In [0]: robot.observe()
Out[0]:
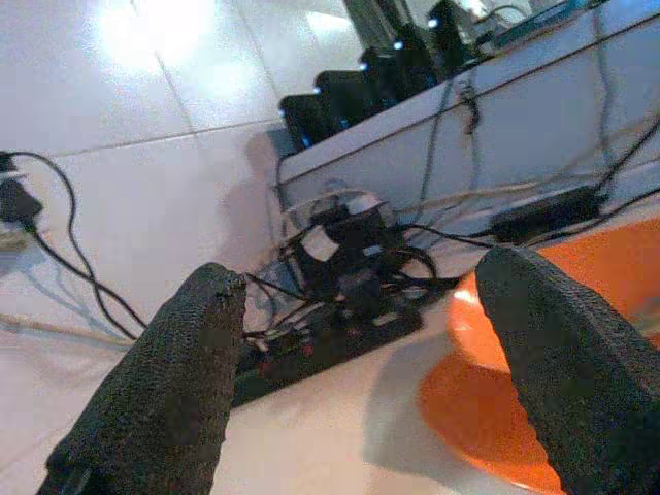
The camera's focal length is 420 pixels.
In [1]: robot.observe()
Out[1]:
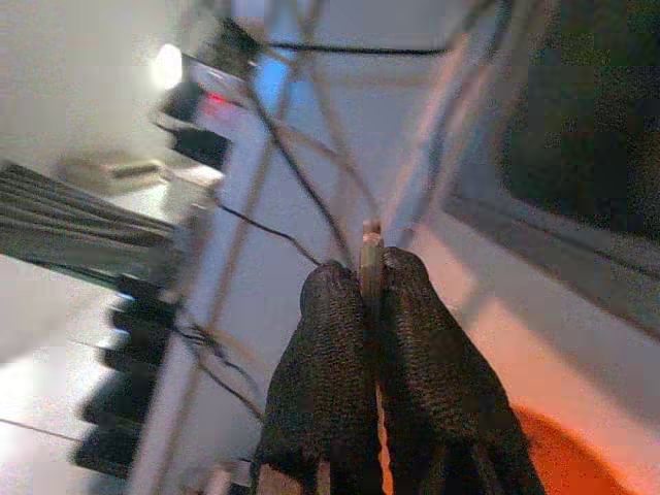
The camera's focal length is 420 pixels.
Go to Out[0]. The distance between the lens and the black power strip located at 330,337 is 43.8 cm.
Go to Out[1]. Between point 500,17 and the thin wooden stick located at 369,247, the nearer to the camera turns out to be the thin wooden stick located at 369,247.
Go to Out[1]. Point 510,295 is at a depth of 26.5 cm.
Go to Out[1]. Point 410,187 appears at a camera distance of 48.2 cm.
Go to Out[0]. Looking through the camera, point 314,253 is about 59.1 cm away.
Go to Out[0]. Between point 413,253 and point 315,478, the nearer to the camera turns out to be point 315,478.
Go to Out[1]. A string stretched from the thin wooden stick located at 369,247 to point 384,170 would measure 41.1 cm.
